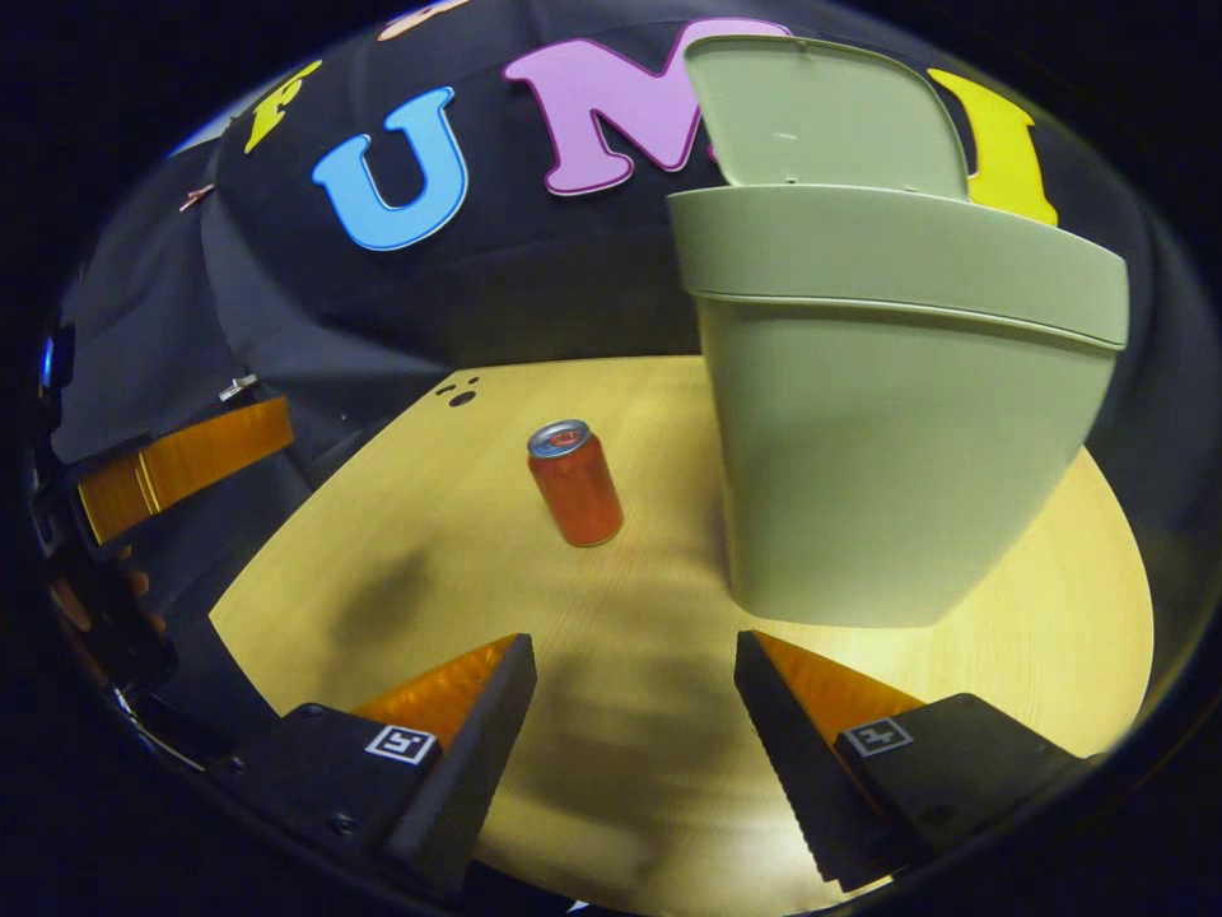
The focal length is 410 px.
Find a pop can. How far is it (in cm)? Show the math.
Pixel: (574, 484)
Endpoints: (542, 495), (610, 473)
Size in the image = √((610 − 542)² + (495 − 473)²) = 71 px
Real size ≈ 5.8 cm
Distance from the camera = focal length × real size / size in the image = 410 × 5.8 / 71 = 33.5 cm
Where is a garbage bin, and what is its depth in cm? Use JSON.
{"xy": [895, 433], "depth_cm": 13.3}
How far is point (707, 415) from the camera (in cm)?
49.5
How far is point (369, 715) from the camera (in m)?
0.075
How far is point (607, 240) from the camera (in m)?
0.462
